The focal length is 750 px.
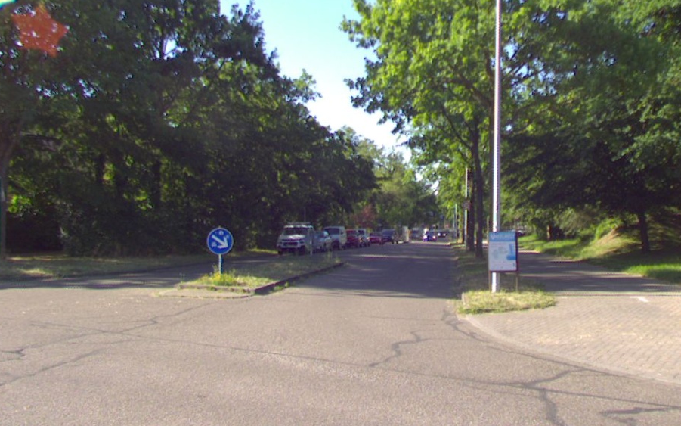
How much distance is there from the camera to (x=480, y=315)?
14.2 m

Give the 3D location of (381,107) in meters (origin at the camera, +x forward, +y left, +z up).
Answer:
(23.52, -1.29, 3.21)

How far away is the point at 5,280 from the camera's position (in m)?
21.5

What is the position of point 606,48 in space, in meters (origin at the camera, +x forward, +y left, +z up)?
(20.16, -7.23, 4.34)

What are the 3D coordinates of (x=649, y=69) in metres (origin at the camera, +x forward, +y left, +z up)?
(18.25, -7.61, 3.43)

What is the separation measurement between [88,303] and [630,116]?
21.0 metres

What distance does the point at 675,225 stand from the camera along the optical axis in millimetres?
39780

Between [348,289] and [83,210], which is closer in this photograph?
[348,289]

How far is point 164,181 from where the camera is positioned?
114ft

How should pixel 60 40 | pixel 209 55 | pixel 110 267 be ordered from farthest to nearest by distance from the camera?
pixel 209 55 > pixel 110 267 > pixel 60 40

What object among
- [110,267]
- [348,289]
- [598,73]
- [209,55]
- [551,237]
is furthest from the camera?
[551,237]

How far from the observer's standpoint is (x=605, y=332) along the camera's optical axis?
11.4 meters

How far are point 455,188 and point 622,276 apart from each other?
3597cm

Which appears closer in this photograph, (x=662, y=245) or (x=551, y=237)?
(x=662, y=245)

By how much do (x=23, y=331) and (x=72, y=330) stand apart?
0.66 metres

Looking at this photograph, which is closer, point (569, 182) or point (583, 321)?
point (583, 321)

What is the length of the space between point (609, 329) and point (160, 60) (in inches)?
1175

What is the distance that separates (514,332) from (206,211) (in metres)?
33.8

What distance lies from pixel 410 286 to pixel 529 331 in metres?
9.92

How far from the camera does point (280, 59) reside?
3761cm

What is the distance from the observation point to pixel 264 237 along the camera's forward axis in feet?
158

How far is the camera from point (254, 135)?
37.4 metres

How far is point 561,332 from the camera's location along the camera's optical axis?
38.2 feet
